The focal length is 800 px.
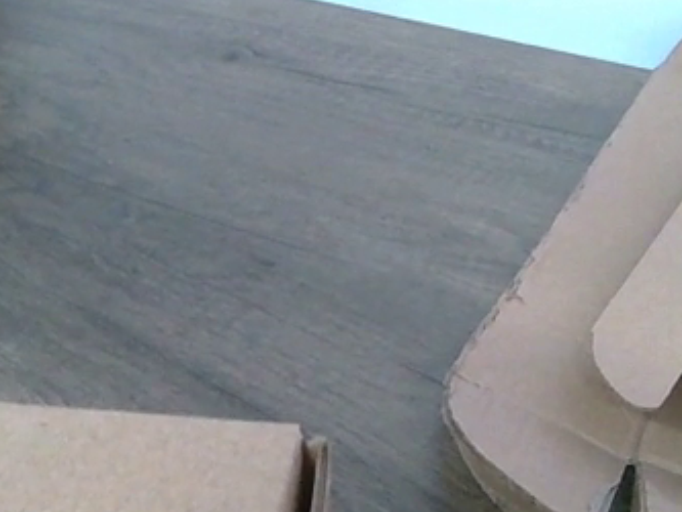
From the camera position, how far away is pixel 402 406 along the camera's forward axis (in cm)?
26.1

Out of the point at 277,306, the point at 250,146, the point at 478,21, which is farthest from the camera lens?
the point at 478,21

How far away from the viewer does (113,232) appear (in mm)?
339

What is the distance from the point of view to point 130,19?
51.8cm

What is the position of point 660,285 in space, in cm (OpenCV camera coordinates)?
(10.3, 1.0, 26.5)

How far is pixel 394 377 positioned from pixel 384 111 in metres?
0.184

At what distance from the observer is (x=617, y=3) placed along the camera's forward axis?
0.474 m

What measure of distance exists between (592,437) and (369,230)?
5.24 inches

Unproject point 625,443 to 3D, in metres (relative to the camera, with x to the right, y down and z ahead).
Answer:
(0.085, 0.056, 0.239)

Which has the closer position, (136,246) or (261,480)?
(261,480)

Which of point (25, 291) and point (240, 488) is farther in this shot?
point (25, 291)

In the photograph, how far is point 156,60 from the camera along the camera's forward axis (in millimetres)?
470

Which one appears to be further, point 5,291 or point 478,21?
point 478,21

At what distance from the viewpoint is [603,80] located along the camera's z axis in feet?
1.439

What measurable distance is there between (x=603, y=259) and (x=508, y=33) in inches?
10.08

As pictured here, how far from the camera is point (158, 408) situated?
0.261m

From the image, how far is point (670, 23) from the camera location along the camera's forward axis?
1.528 feet

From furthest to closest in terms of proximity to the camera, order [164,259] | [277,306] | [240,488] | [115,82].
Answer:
1. [115,82]
2. [164,259]
3. [277,306]
4. [240,488]

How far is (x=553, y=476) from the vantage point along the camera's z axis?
208 mm

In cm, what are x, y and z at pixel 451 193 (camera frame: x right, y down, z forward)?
(4.8, -2.7, 35.8)

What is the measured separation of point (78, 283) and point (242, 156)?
0.356ft

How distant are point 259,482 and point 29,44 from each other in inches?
18.83
